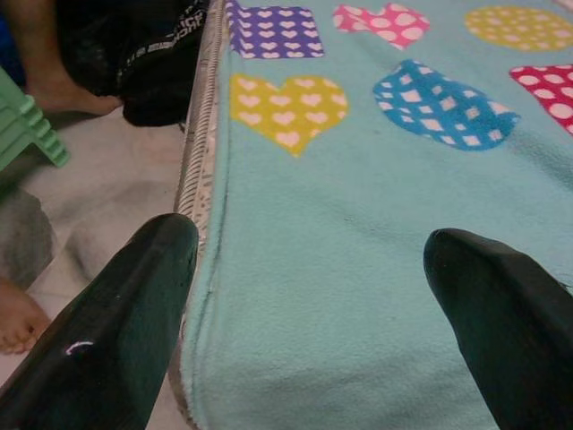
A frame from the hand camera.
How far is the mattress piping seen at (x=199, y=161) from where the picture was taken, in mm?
306 millimeters
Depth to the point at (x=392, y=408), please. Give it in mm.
198 millimeters
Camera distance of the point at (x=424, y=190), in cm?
27.2 centimeters
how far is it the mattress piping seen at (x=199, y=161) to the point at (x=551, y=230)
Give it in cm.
27.2 centimeters
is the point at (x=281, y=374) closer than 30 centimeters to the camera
yep
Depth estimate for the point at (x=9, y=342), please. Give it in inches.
24.3 inches
